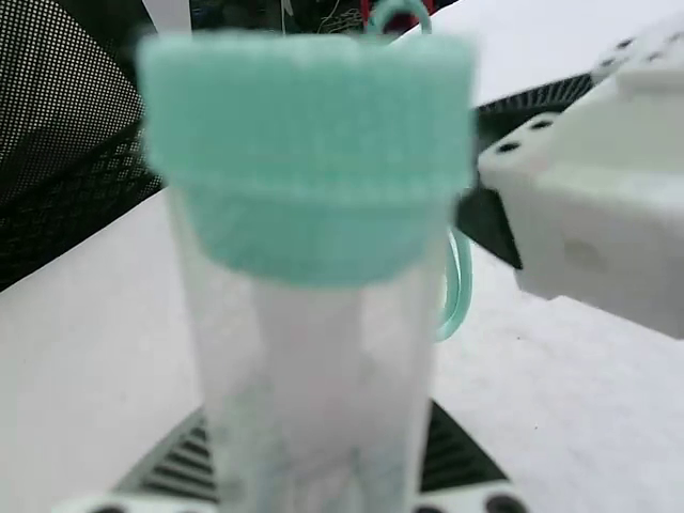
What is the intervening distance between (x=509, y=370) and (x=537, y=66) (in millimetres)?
263

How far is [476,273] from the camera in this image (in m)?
0.273

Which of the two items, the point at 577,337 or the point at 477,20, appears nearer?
the point at 577,337

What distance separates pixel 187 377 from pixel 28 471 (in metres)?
0.092

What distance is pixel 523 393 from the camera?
226 millimetres

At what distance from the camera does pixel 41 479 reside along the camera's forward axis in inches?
9.76

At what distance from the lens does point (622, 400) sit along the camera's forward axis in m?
0.216

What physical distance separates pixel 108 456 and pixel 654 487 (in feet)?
0.828

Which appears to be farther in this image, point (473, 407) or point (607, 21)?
point (607, 21)

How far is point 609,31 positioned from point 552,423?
1.108 feet

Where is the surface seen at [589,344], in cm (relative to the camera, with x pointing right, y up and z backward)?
(11.9, -4.3, -23.5)

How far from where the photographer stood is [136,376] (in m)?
0.276

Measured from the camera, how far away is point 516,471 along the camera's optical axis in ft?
0.676

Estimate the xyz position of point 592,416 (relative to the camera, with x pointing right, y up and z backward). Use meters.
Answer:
(0.110, -0.070, -0.214)

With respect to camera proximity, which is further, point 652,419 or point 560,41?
point 560,41

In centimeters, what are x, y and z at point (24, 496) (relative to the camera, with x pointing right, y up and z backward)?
(-16.2, -12.2, -24.4)

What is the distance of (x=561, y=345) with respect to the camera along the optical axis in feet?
0.779

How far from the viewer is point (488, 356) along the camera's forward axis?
0.241 m

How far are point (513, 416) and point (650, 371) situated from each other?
0.217 feet

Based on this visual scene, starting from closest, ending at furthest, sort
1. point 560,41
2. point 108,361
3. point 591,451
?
point 591,451, point 108,361, point 560,41

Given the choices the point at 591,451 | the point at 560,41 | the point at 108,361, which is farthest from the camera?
the point at 560,41

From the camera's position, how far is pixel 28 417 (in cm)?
27.2

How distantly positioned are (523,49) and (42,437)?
0.436m
